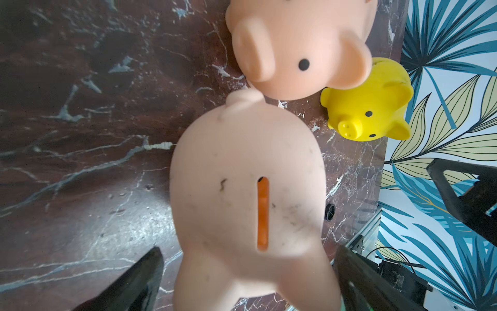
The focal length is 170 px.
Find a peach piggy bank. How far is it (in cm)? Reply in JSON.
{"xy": [301, 49], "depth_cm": 10.8}
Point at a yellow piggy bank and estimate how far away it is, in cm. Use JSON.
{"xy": [366, 110], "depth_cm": 22.5}
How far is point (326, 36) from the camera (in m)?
0.104
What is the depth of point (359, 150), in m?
0.430
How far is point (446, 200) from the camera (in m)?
0.195
